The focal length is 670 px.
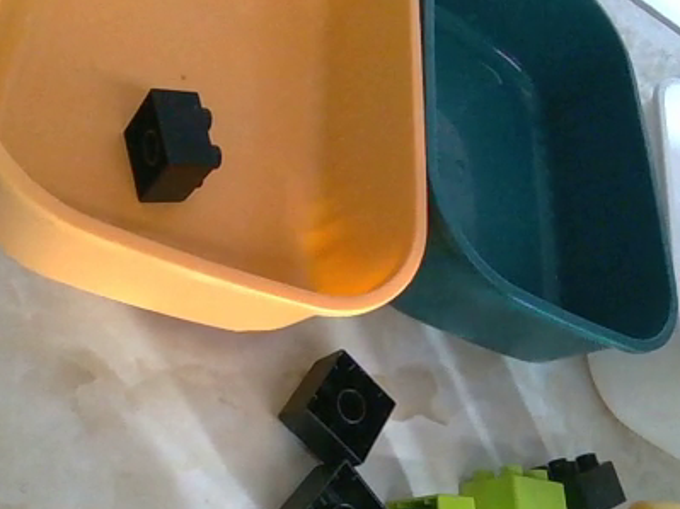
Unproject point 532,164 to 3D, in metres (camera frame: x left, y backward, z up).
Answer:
(-0.120, -0.435, 0.056)

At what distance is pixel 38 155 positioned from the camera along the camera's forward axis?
0.238m

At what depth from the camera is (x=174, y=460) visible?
0.227m

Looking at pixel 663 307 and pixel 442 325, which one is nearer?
pixel 442 325

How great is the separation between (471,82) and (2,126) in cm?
28.9

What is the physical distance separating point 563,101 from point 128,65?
286 millimetres

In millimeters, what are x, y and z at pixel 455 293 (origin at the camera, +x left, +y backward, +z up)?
(-47, -284, -17)

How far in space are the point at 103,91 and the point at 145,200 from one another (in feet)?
0.165

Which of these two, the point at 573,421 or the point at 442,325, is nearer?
the point at 442,325

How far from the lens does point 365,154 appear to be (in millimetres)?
291

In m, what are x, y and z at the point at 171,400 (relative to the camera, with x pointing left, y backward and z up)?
(0.061, -0.234, -0.053)

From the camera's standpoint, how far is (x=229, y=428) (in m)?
0.244

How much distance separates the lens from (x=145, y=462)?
22.0cm

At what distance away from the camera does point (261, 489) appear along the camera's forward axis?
0.242 m

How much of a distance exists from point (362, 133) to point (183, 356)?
4.95 inches

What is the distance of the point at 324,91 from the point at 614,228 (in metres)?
0.176

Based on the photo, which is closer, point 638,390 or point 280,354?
point 280,354

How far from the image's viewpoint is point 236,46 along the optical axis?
31.9 cm

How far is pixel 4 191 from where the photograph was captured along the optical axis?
0.537ft

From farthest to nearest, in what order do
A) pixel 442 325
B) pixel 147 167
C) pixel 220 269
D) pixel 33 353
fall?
pixel 442 325, pixel 147 167, pixel 33 353, pixel 220 269

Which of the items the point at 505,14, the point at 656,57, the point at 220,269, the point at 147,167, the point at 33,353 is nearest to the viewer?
the point at 220,269

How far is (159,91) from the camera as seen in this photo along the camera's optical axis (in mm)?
241
